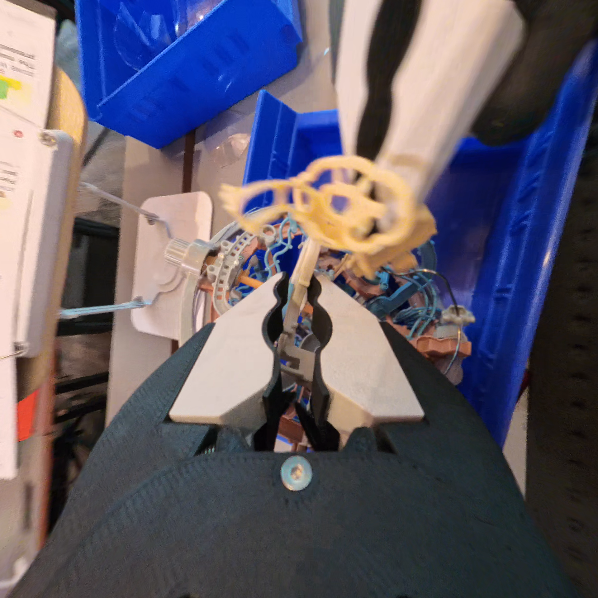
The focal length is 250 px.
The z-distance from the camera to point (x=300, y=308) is 0.12 m.
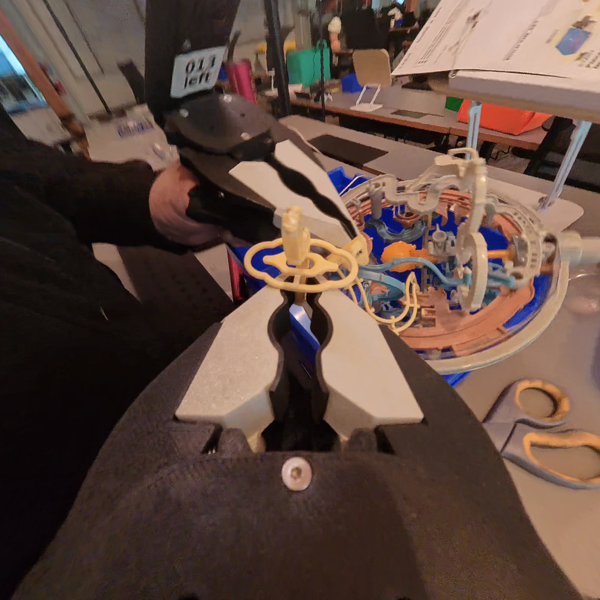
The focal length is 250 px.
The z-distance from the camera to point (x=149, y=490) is 0.05 m.
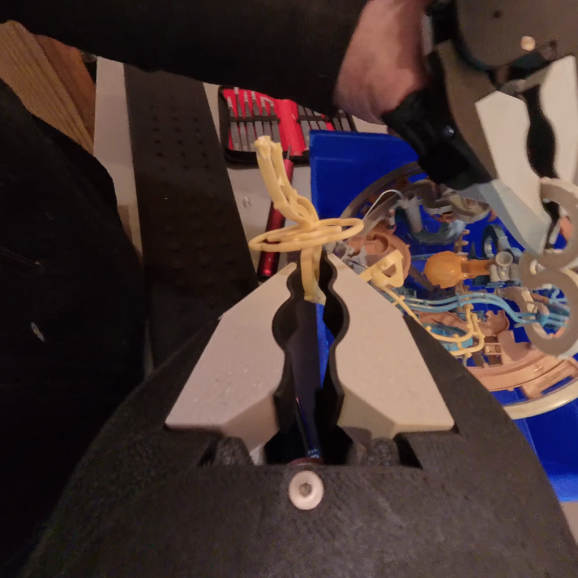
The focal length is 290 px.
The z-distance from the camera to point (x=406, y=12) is 0.15 m.
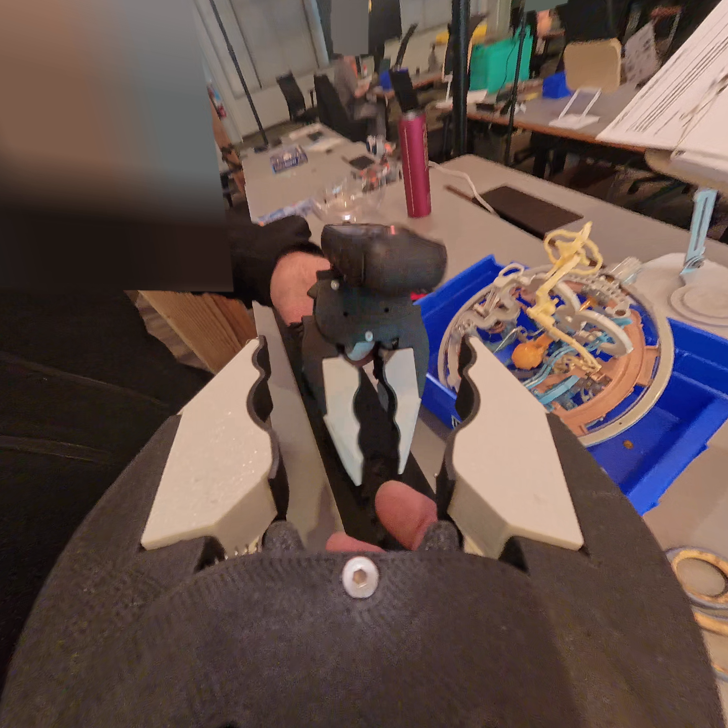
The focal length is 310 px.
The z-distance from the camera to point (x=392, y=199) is 0.89 m.
